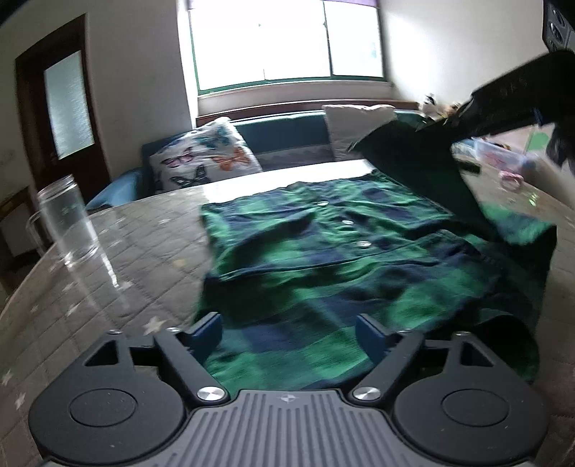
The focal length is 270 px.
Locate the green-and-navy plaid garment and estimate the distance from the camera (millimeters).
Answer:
[323,252], 314 millimeters

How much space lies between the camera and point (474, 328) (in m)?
0.173

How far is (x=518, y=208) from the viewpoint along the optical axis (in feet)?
1.227

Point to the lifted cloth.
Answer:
(414,158)

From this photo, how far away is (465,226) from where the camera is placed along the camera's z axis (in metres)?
0.313

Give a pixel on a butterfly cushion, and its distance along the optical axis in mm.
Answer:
[205, 158], 1527 mm

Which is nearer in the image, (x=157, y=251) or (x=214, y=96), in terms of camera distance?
(x=157, y=251)

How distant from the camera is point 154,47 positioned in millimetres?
1359

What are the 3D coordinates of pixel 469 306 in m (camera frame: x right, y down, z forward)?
(0.152, 0.046, 0.187)

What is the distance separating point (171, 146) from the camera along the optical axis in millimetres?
1540

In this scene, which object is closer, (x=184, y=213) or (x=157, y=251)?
(x=157, y=251)

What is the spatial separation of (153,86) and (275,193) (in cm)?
185.6

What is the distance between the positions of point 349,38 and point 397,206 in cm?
292.6

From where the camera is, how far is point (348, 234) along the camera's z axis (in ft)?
1.116

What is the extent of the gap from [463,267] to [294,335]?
0.199m

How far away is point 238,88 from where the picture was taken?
2.211 metres

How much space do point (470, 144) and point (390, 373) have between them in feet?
6.749

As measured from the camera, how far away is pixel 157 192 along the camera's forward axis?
1534 millimetres

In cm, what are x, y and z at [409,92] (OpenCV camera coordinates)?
(123.1, -165.0, 220.8)

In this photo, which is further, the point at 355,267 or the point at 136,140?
the point at 136,140

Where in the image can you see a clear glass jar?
(68,222)
